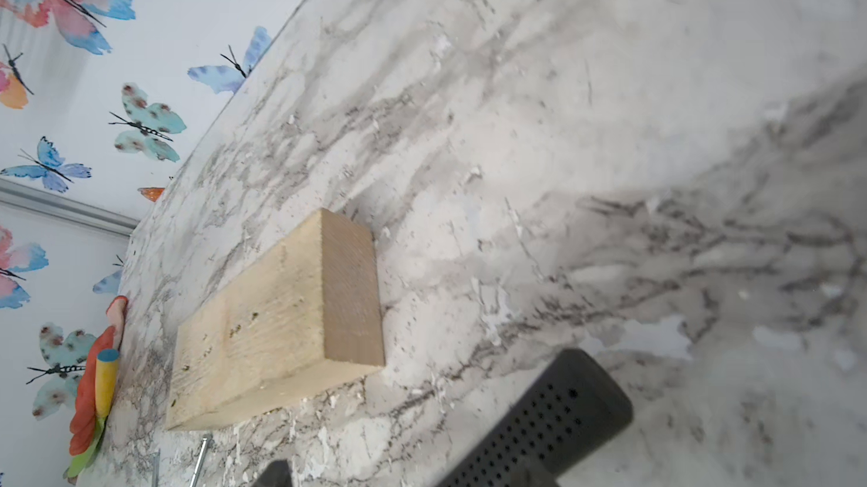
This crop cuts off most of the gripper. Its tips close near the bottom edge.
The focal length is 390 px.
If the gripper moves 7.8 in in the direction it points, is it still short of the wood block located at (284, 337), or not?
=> no
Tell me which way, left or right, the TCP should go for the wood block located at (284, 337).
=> left
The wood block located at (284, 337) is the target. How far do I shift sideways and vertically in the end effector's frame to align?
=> 2.3 in to the left and 1.6 in down
